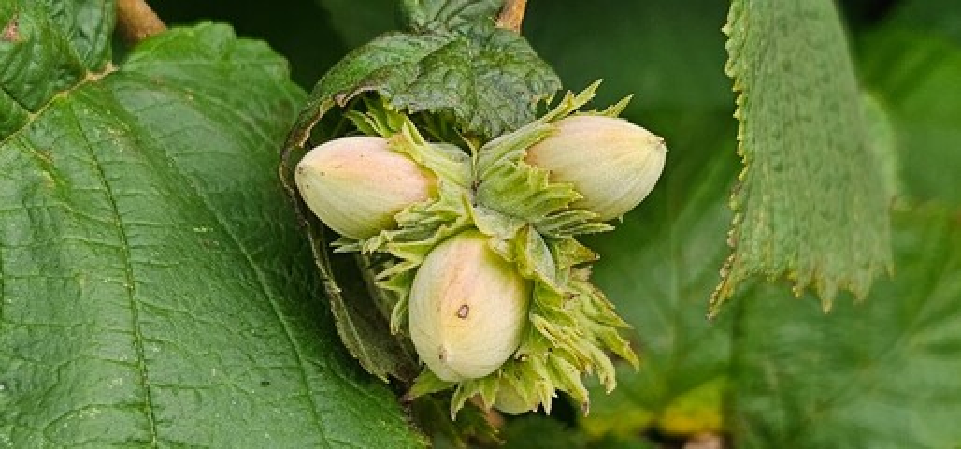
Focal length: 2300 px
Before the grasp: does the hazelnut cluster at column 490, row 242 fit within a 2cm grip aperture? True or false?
False
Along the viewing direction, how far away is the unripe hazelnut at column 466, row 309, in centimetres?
28cm
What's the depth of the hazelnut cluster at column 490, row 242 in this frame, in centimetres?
28cm
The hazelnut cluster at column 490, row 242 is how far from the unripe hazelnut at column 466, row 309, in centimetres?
1cm
